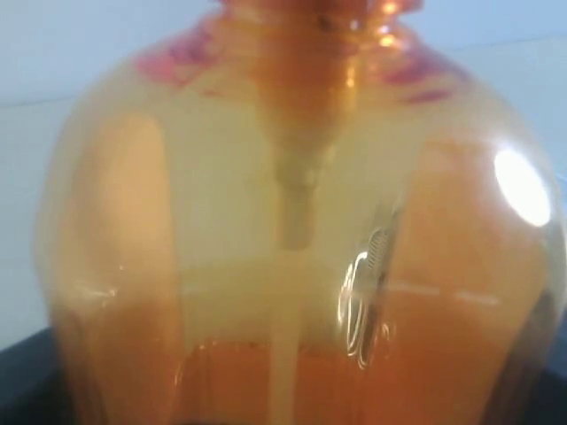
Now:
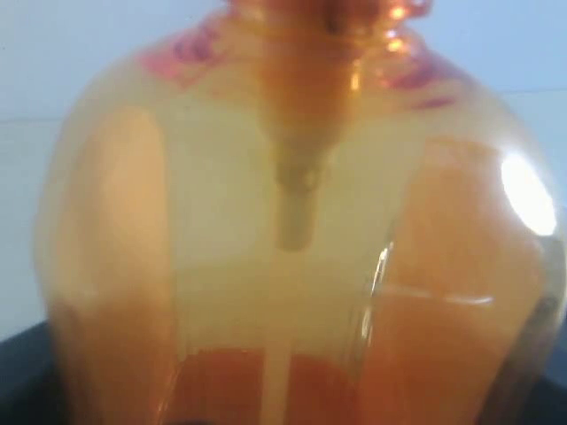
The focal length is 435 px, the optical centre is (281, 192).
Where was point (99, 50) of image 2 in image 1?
[92, 33]
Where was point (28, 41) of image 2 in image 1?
[22, 26]
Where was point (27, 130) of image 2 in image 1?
[27, 114]
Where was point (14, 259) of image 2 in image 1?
[28, 248]
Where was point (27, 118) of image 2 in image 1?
[25, 100]
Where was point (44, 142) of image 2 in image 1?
[44, 126]
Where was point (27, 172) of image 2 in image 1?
[30, 159]
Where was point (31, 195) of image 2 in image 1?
[37, 183]
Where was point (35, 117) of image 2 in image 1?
[33, 99]
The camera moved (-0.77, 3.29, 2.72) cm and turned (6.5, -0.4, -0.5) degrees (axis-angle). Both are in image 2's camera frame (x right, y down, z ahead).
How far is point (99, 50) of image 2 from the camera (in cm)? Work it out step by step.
In image 1: (92, 33)
Lens distortion: small
With the camera's turn undone = (92, 33) rotated by (-6.5, 0.4, 0.5) degrees = (103, 86)
Shift in y = 86 - 50 = 36 px
Pixels from centre = 86 - 192 = -106 px
Depth = (focal length * move down - pixels from centre * move ahead) / shift = (435 * 3.29 - (-106) * 2.72) / 36 = (1431.15 - (-288.32)) / 36 = 1719.47 / 36 = 47.8 cm
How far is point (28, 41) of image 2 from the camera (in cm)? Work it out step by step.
In image 1: (22, 26)
Lens distortion: small
With the camera's turn undone = (22, 26) rotated by (-6.5, 0.4, 0.5) degrees = (36, 79)
Shift in y = 79 - 41 = 38 px
Pixels from centre = 79 - 192 = -113 px
Depth = (focal length * move down - pixels from centre * move ahead) / shift = (435 * 3.29 - (-113) * 2.72) / 38 = (1431.15 - (-307.36)) / 38 = 1738.51 / 38 = 45.8 cm
